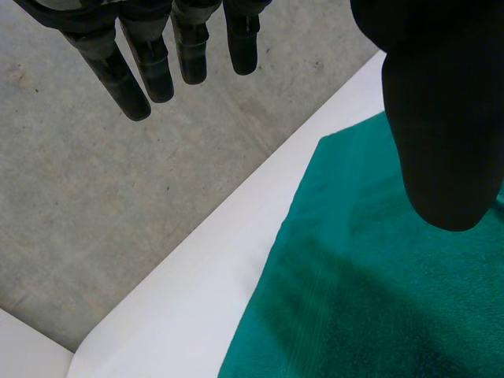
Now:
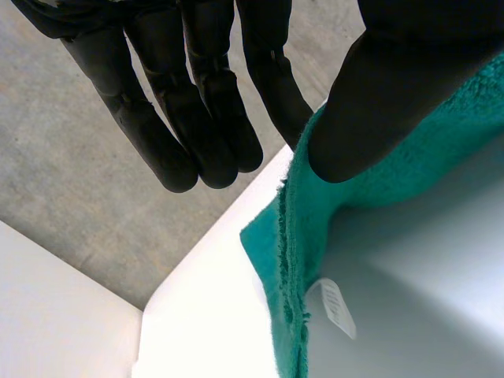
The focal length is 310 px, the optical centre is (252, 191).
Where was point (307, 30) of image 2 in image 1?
[254, 94]
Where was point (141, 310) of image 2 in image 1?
[72, 352]
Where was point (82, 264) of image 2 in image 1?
[14, 305]
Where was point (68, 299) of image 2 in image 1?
out of view
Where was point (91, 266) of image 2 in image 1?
[24, 308]
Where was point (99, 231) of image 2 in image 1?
[36, 274]
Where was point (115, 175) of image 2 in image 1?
[56, 221]
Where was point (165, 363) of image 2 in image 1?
out of view
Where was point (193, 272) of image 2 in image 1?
[123, 320]
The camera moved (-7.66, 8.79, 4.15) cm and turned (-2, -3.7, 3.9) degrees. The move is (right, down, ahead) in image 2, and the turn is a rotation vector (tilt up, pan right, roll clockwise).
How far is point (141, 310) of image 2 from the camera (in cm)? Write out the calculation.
In image 1: (72, 352)
Lens distortion: small
Without the rotation = (72, 352) rotated by (2, 3.7, -3.9) degrees = (111, 344)
Disparity in y = 344 - 310 = 34 px
Pixels from centre = 344 - 191 = 153 px
Depth = (focal length * move down - pixels from centre * move ahead) / disparity = (310 * 8.79 - 153 * 4.15) / 34 = (2724.9 - 634.95) / 34 = 2089.95 / 34 = 61.5 cm
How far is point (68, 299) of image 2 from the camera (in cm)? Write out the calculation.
In image 1: out of view, so can't triangulate
Depth by eye ≈ 46.9 cm
